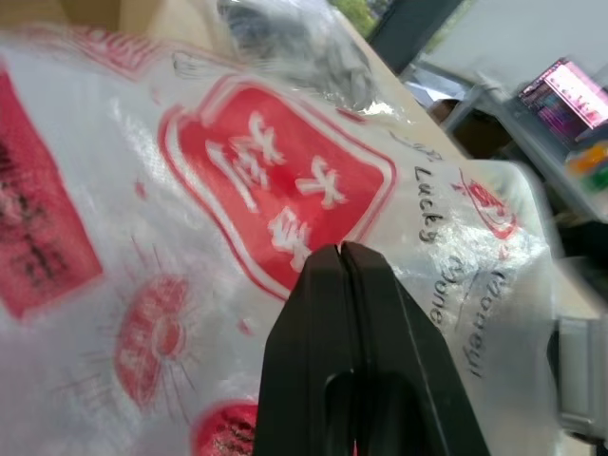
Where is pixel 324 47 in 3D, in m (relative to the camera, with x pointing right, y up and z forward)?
(0.023, 0.200, 0.412)

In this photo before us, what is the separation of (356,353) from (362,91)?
0.417 m

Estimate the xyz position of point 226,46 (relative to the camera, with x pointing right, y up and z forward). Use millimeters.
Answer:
(-79, 188, 382)

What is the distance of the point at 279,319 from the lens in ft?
0.218

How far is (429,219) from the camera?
130 mm

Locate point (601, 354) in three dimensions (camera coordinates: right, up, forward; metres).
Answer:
(0.134, -0.057, 0.166)

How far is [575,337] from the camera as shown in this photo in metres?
0.165

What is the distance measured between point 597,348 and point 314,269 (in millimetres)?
166

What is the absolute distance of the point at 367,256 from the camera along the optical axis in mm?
81

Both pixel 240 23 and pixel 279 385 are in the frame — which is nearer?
pixel 279 385

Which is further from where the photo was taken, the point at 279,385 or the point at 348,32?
the point at 348,32

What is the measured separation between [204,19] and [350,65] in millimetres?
164

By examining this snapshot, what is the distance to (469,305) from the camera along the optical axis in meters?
0.127

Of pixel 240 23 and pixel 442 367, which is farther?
pixel 240 23

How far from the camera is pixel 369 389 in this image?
0.200 ft

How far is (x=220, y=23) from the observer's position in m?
0.389

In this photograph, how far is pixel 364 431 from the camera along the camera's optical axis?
64mm

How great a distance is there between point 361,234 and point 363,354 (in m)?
0.072

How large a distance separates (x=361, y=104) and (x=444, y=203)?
32.3 centimetres

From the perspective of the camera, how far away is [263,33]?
0.382m
